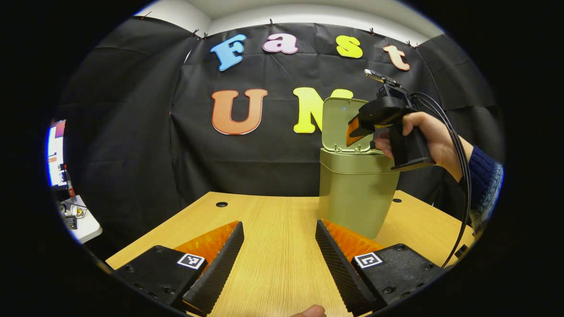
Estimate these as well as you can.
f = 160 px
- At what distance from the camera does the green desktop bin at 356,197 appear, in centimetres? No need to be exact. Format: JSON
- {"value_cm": 30}
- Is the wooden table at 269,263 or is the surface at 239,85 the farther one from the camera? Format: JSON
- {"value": "surface at 239,85"}
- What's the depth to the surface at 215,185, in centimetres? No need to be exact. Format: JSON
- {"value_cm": 76}
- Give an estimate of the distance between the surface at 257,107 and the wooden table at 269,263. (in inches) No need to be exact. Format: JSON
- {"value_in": 29}
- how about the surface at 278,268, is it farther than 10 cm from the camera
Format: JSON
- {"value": true}
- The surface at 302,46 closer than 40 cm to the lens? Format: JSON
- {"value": false}
